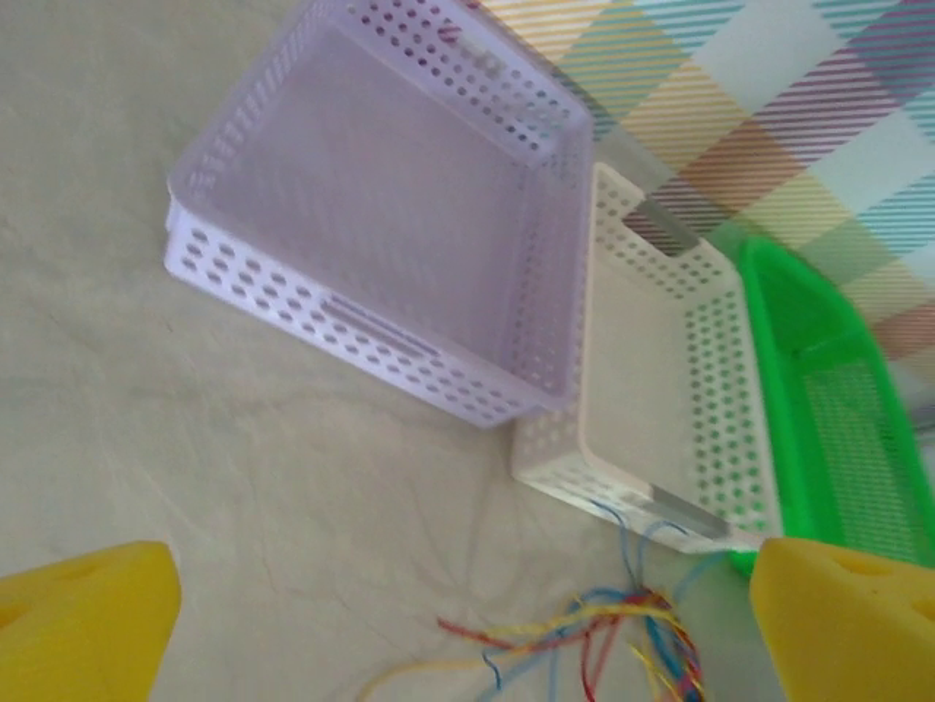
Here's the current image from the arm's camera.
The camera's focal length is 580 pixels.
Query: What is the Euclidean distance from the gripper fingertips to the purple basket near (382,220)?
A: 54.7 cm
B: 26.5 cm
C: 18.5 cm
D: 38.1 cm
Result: D: 38.1 cm
